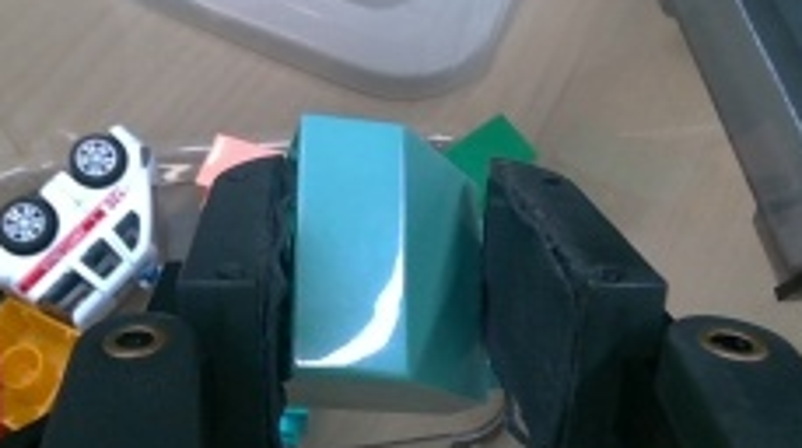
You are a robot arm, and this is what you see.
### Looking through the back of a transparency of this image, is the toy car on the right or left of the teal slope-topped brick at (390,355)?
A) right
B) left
A

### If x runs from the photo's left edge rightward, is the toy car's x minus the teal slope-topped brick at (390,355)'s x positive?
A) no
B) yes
A

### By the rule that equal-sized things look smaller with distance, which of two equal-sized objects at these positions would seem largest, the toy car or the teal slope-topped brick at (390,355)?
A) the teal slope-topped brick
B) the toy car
A

